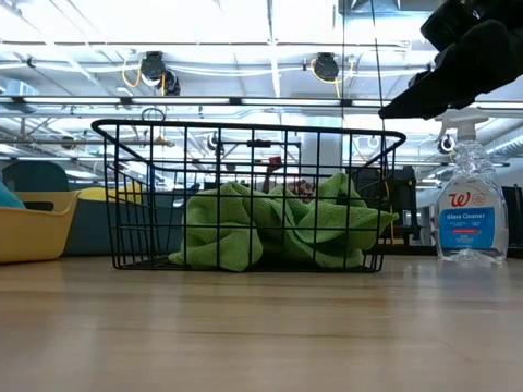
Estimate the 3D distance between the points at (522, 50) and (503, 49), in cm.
9.1
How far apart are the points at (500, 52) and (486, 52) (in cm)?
1.3
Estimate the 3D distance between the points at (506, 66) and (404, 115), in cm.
13.5
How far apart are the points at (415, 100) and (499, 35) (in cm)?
9.0
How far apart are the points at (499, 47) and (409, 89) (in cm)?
8.6
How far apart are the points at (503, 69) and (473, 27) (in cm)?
4.7
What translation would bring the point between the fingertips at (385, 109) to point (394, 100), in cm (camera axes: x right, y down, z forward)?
0.1, -0.1, -3.3
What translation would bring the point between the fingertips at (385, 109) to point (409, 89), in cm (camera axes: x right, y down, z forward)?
1.4, -1.2, -3.8
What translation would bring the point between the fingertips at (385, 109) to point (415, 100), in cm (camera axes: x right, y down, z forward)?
2.1, 0.0, -3.8
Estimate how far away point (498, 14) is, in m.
0.41
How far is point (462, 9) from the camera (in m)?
0.37
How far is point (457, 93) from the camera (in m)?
0.36
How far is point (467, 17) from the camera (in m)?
0.37
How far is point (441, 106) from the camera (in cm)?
47.1
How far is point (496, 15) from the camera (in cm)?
41.4
